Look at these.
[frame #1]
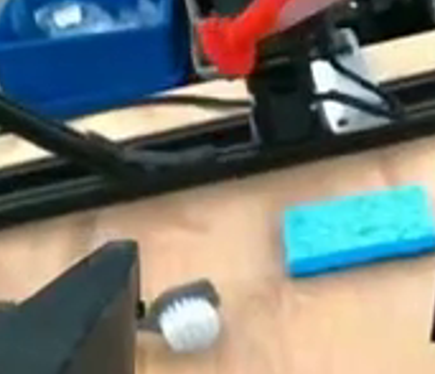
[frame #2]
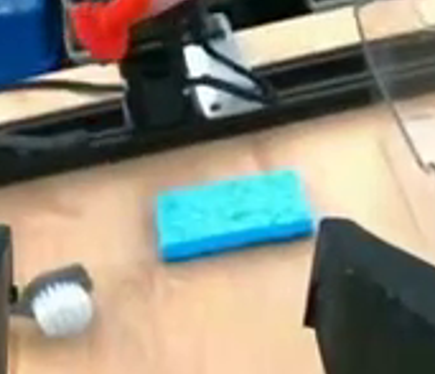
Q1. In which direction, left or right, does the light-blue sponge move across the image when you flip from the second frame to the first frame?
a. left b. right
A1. b

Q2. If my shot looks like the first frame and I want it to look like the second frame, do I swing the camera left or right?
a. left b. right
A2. b

